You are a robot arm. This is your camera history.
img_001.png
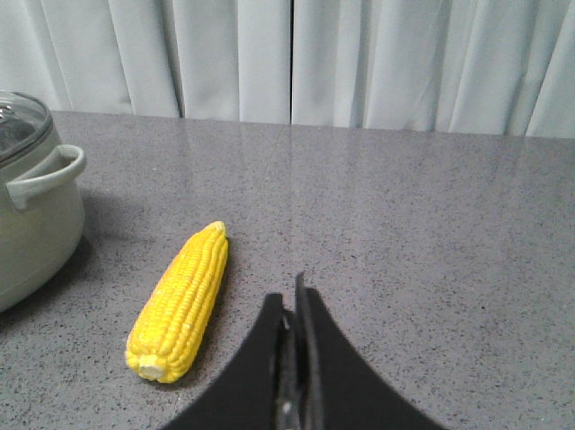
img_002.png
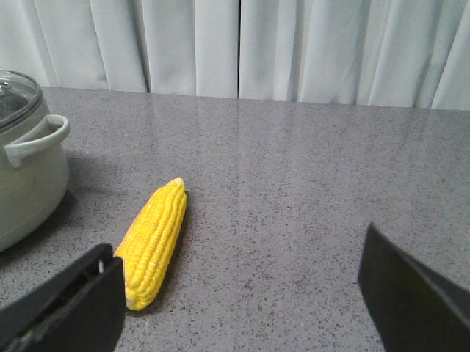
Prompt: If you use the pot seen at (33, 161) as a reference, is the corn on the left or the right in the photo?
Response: right

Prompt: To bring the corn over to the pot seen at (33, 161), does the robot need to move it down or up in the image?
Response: up

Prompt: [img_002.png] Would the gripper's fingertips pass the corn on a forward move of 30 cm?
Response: yes

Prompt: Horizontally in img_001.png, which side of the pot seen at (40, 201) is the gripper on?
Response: right

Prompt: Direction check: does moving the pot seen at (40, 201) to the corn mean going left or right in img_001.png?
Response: right

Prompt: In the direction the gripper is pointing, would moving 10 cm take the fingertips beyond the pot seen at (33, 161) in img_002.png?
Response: no

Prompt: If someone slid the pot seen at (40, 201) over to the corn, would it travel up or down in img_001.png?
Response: down

